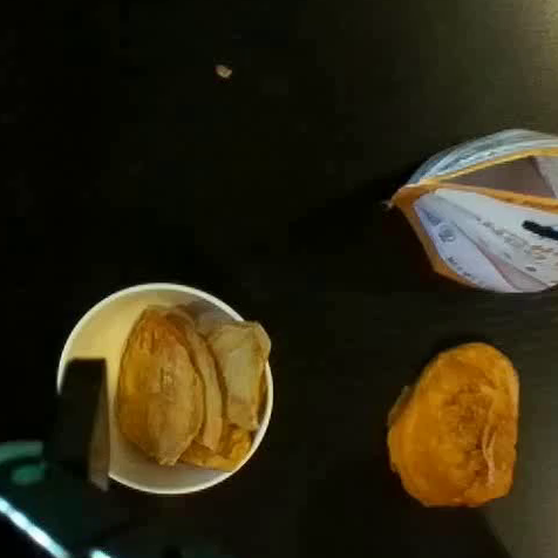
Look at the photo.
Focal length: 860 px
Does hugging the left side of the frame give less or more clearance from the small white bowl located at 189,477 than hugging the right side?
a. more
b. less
b
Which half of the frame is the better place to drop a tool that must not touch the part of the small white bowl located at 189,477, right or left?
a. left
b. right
b
